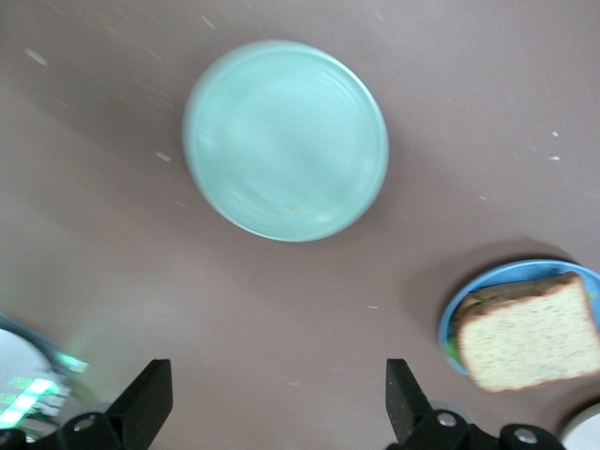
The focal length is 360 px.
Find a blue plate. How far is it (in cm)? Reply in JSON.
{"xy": [286, 135], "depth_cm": 37.5}
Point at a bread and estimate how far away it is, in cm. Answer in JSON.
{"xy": [528, 333], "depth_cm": 42.7}
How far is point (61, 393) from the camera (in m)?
0.623
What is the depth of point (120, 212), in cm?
44.7
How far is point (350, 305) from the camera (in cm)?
47.5
